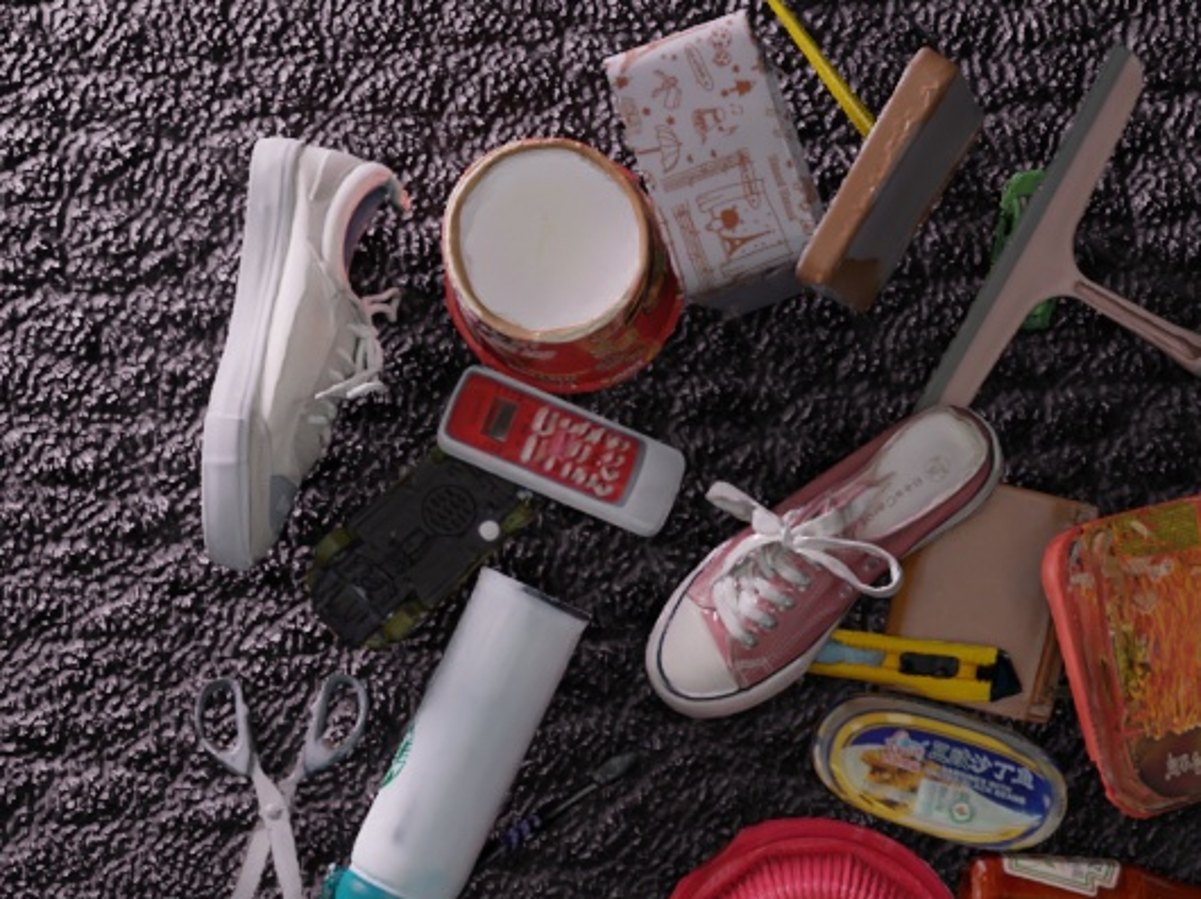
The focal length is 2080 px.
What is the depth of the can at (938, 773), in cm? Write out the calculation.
Edges: (816, 731), (1065, 814)
Actual span ≈ 14.9 cm
Span in the image = √((1065 − 816)² + (814 − 731)²) = 262 px
Depth = focal length × actual span ÷ span in the image = 2080 × 14.9 ÷ 262 = 118.3 cm
